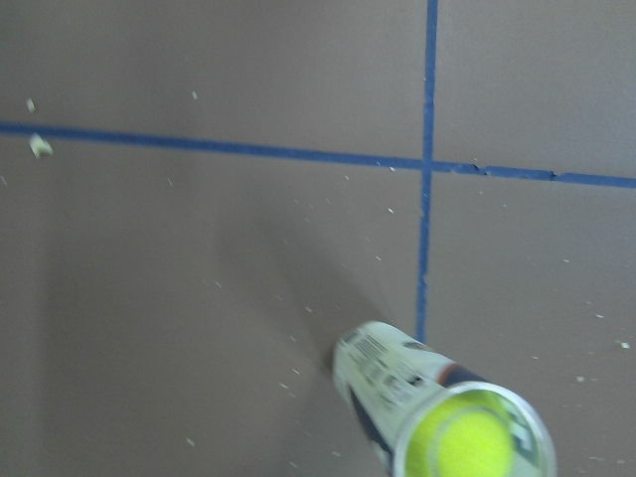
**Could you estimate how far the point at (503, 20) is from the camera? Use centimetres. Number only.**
44

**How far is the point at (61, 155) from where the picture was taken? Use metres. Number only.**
0.39

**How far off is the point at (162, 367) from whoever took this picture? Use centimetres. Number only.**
40

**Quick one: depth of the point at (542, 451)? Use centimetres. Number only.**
23

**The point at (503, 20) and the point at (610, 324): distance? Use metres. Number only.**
0.31

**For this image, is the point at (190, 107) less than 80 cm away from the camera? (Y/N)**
Y.

